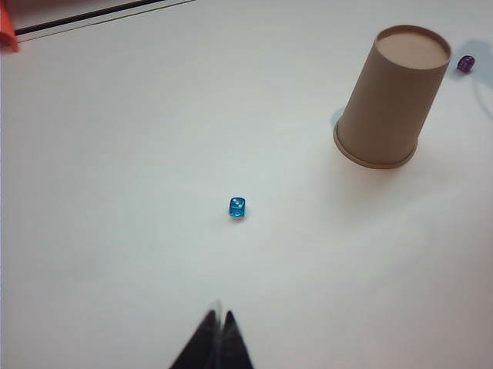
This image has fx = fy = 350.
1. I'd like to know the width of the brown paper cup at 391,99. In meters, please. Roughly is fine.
0.06 meters.
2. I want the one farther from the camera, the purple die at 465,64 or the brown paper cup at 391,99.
The purple die.
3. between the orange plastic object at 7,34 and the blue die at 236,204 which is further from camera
The orange plastic object.
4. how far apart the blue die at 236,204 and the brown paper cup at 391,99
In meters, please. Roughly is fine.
0.14 meters.
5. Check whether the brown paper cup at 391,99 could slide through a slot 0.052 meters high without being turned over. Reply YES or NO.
NO.
